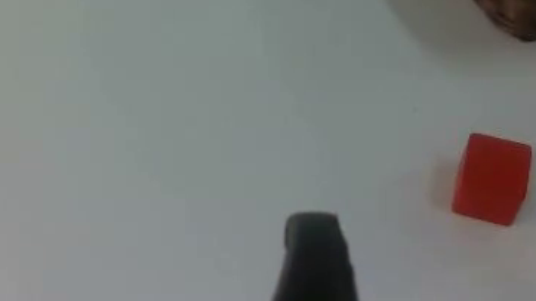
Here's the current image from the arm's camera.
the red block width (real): 3.3 cm
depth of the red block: 43.2 cm
